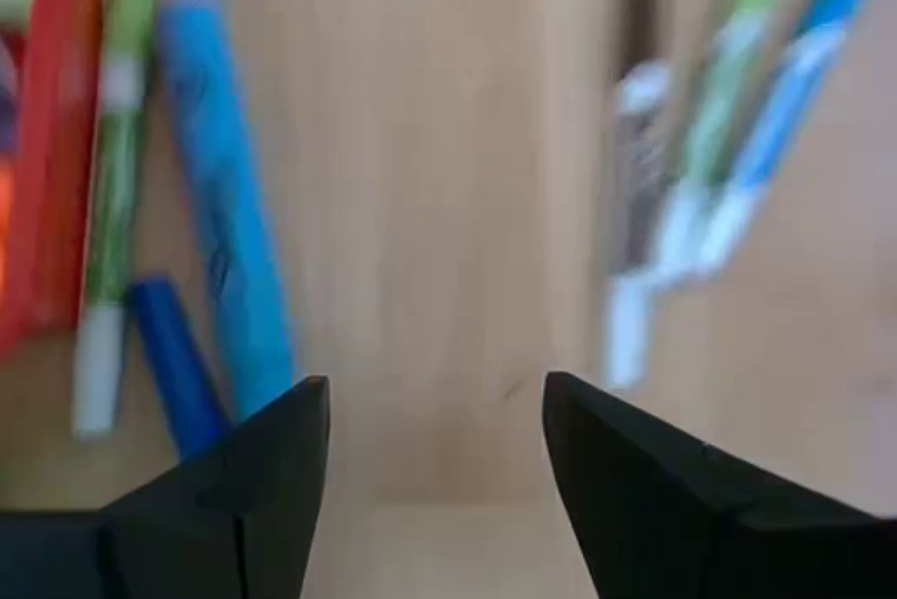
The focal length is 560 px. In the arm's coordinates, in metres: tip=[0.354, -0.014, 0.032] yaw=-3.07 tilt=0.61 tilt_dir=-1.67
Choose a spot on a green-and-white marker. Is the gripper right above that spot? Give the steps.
Green-and-white marker: pixel (111, 193)
Where the gripper would land: (405, 404)
Error right in the image ≈ -0.072 m
Error up in the image ≈ 0.047 m
Image right, in the arm's axes = (cos(yaw), sin(yaw)) = (cos(-3.07), sin(-3.07)) = (-0.997, -0.072)
Image up, in the arm's axes = (-sin(yaw), cos(yaw)) = (0.072, -0.997)
Move = error right × image right + error up × image up = -0.072 × (-0.997, -0.072) + 0.047 × (0.072, -0.997) = (0.075, -0.042) m
Target = tip + move = (0.354, -0.014) + (0.075, -0.042) = (0.429, -0.056) m
Distance to move = √(0.075² + (-0.042)²) = 0.086 m
Lined up (within 0.02 m)? 0.086 ≥ 0.02, so no
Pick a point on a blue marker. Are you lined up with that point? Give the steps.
Blue marker: pixel (222, 245)
Where the gripper would land: (405, 404)
Error right in the image ≈ -0.045 m
Error up in the image ≈ 0.034 m
Image right, in the arm's axes = (cos(yaw), sin(yaw)) = (cos(-3.07), sin(-3.07)) = (-0.997, -0.072)
Image up, in the arm's axes = (-sin(yaw), cos(yaw)) = (0.072, -0.997)
Move = error right × image right + error up × image up = -0.045 × (-0.997, -0.072) + 0.034 × (0.072, -0.997) = (0.047, -0.031) m
Target = tip + move = (0.354, -0.014) + (0.047, -0.031) = (0.401, -0.045) m
Distance to move = √(0.047² + (-0.031)²) = 0.056 m
Lined up (within 0.02 m)? 0.056 ≥ 0.02, so no
